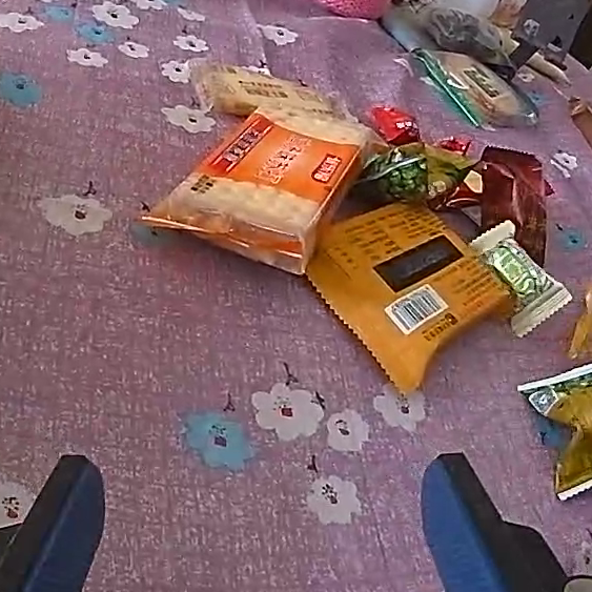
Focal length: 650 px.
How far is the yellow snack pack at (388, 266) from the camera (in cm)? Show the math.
Actual size ~ 6.8 cm
Edges: (347, 220), (452, 338)
Size in the image = sqrt((452 - 347)**2 + (338 - 220)**2) = 158 px
Distance from the camera = focal length * actual size / size in the image = 650 * 6.8 / 158 = 28.0 cm
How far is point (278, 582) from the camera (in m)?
0.180
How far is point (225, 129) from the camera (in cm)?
31.9
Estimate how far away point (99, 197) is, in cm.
25.2
